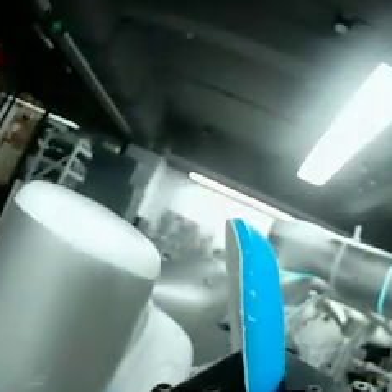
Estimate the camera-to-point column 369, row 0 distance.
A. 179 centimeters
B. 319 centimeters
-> A. 179 centimeters
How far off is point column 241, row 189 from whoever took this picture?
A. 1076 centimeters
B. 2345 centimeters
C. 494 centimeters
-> C. 494 centimeters
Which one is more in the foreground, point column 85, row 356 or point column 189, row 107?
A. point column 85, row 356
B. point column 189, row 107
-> A. point column 85, row 356
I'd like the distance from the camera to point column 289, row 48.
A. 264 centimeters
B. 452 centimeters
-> A. 264 centimeters
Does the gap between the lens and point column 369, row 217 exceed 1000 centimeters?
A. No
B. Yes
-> A. No
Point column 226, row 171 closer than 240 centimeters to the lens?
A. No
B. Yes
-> A. No
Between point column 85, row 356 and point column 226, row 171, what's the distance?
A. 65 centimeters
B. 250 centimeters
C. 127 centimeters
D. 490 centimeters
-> D. 490 centimeters
